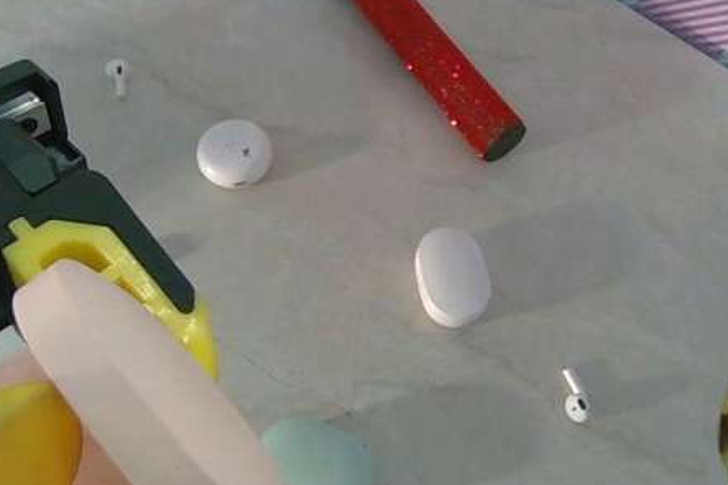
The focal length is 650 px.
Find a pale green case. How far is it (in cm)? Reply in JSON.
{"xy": [317, 464], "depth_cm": 31.8}
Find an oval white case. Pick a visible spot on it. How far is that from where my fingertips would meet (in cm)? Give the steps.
Where the fingertips would meet: at (398, 413), depth ≈ 9.3 cm
Oval white case: at (452, 275), depth ≈ 38.4 cm
Ahead = object depth − fingertip depth = 38.4 − 9.3 = 29.1 cm
Right of the fingertips ≈ 3.7 cm
Down from the fingertips ≈ 2.7 cm
Distance = √(ahead² + right² + down²) = √(29.1² + 3.7² + 2.7²) = 29.5 cm
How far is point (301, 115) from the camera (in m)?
0.47
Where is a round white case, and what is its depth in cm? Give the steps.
Location: (234, 153)
Edges: (196, 153), (271, 153)
Apparent size = 271 − 196 = 75 px
Real size ≈ 4.9 cm
Distance = focal length × real size / apparent size = 650 × 4.9 / 75 = 42.5 cm
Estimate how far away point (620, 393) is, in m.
0.38
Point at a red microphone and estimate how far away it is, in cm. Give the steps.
Location: (421, 45)
Edges: (401, 60), (440, 28)
Apparent size = √((440 − 401)² + (60 − 28)²) = 50 px
Real size ≈ 3.8 cm
Distance = focal length × real size / apparent size = 650 × 3.8 / 50 = 49.4 cm
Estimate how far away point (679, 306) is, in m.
0.41
